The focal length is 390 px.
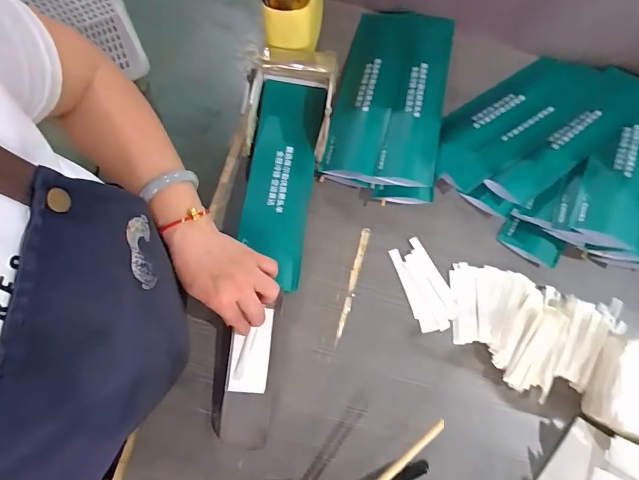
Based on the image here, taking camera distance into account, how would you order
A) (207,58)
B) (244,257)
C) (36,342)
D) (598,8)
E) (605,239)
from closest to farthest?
(36,342) → (244,257) → (605,239) → (598,8) → (207,58)

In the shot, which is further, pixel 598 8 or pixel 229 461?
pixel 598 8

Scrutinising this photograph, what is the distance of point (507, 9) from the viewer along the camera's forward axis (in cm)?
54.6

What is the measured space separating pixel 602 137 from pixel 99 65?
1.943 feet

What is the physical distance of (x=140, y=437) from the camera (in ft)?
1.46

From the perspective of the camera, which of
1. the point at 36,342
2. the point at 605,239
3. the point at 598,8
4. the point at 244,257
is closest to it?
the point at 36,342

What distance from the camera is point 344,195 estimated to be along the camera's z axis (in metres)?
0.53

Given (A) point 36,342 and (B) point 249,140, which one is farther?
(B) point 249,140

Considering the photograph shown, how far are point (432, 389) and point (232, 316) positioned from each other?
0.846 ft

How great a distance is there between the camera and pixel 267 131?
0.52m

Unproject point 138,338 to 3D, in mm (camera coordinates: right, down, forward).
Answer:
(-154, 84, 333)

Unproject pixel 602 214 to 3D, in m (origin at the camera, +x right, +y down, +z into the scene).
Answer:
(0.340, -0.030, 0.469)

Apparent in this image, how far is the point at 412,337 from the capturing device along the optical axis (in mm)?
489

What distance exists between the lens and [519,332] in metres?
0.47

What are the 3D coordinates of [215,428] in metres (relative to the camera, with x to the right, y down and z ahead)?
(-0.121, 0.220, 0.456)

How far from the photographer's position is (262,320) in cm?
44.2

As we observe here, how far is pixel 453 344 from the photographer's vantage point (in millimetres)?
487

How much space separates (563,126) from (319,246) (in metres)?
0.37

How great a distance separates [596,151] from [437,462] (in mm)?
439

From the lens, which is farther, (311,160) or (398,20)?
(398,20)

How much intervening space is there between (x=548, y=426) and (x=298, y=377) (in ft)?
1.01

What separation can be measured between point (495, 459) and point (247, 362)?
12.38 inches

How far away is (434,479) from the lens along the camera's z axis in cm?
45.7
